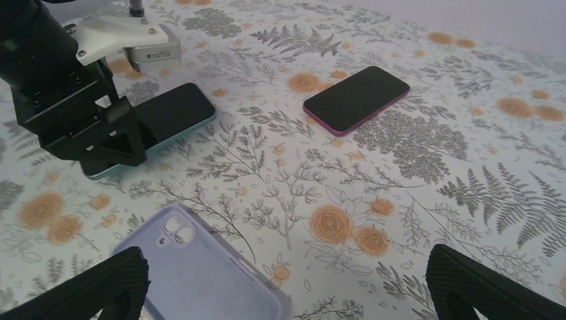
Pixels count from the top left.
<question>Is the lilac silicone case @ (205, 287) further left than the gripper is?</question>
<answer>Yes.</answer>
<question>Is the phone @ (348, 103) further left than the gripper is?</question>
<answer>No.</answer>
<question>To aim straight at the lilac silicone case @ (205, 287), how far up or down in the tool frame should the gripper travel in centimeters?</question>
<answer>12.4 centimetres down.</answer>
